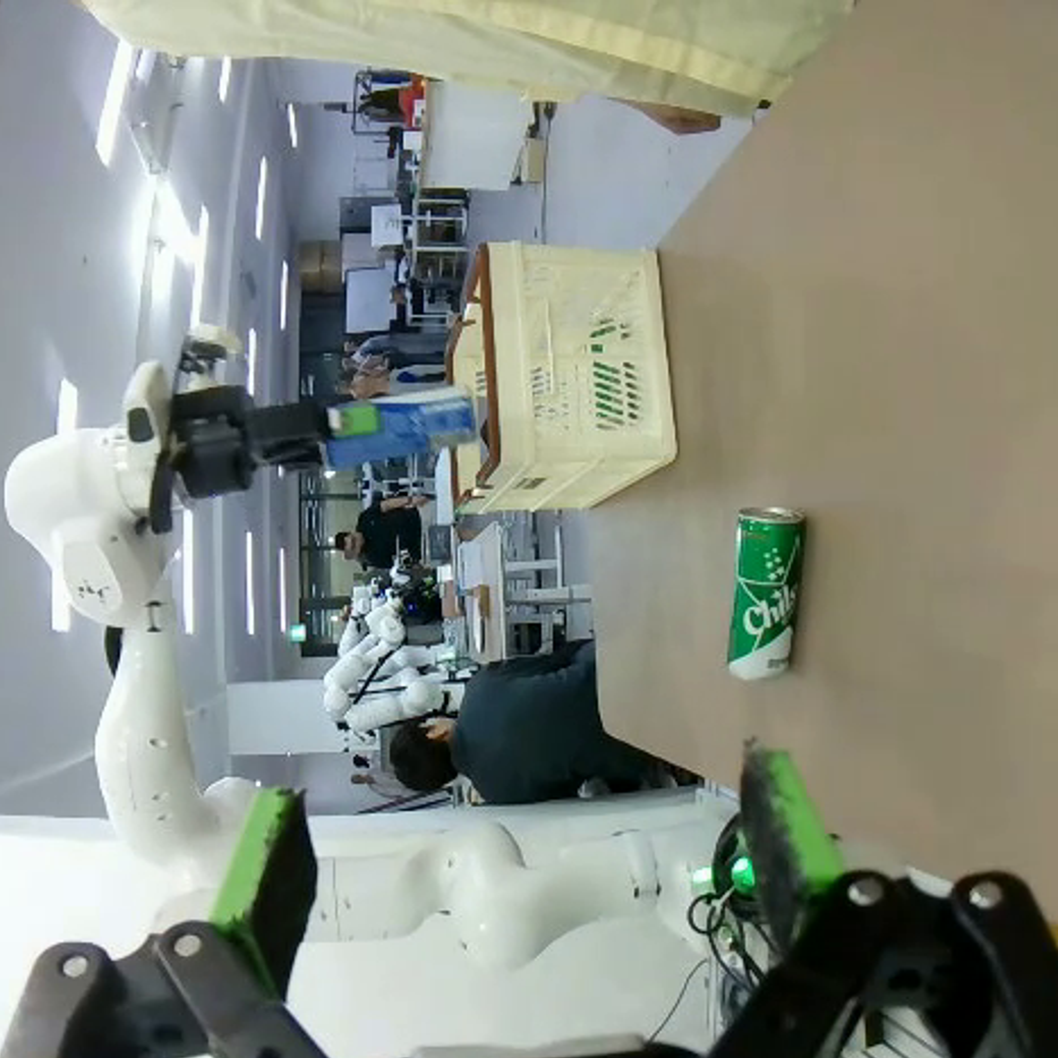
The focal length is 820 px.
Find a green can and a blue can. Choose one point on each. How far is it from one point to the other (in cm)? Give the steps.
Green can: pixel (766, 594), depth: about 61.7 cm
Blue can: pixel (395, 422), depth: about 66.2 cm
Difference across the image: about 32.7 cm
Depth difference = 66.2 - 61.7 = 4.5 cm
Distance = sqrt(difference across the image^2 + depth difference^2) = sqrt(32.7^2 + 4.5^2) = 33.0 cm
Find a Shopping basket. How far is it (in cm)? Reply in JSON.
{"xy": [569, 397], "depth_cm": 85.1}
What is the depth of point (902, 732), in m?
0.503
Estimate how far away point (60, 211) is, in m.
2.741
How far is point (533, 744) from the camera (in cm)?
187.8
